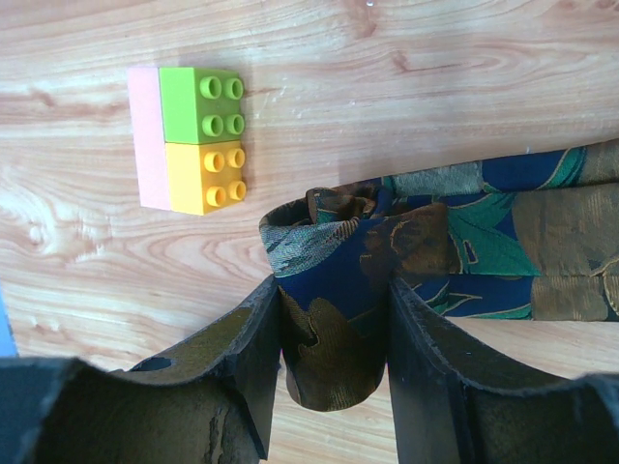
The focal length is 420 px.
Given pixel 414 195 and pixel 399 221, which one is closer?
pixel 399 221

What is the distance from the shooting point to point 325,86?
7.26 inches

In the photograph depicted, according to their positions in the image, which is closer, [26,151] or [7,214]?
[26,151]

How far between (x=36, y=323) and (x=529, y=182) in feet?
1.22

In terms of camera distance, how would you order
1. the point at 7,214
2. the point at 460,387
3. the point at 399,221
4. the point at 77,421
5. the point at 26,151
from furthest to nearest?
the point at 7,214 → the point at 26,151 → the point at 399,221 → the point at 460,387 → the point at 77,421

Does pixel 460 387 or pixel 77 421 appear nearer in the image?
pixel 77 421

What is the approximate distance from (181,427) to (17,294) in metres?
0.37

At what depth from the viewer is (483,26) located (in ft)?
0.49

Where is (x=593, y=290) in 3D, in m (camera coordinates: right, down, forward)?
(0.105, 0.022, 0.147)

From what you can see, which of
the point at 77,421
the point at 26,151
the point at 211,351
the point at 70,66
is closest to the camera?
the point at 77,421

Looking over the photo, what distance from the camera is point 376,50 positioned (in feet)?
0.56

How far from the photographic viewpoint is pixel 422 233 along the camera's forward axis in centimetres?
13.3

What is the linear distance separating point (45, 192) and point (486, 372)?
313mm

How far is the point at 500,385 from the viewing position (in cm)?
5.9

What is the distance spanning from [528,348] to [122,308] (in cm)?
25.1

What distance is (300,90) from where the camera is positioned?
0.624 ft

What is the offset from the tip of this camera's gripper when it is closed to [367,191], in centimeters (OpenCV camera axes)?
(1.3, -3.4, 0.9)

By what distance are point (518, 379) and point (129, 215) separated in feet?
0.82

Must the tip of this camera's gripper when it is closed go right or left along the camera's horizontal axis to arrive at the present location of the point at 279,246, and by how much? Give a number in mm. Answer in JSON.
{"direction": "left", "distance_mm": 18}

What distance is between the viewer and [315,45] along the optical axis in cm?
18.2

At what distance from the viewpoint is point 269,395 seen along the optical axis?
108 millimetres

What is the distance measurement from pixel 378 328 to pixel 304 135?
4.12 inches

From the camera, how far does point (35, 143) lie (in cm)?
28.7

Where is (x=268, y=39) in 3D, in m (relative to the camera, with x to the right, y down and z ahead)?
(-0.018, -0.087, 0.191)

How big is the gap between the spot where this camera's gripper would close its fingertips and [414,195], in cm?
5.4

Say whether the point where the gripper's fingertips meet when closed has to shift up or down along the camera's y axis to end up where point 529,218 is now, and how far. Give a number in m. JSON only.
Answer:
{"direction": "up", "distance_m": 0.024}

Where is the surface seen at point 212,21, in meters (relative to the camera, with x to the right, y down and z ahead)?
(-0.046, -0.100, 0.202)
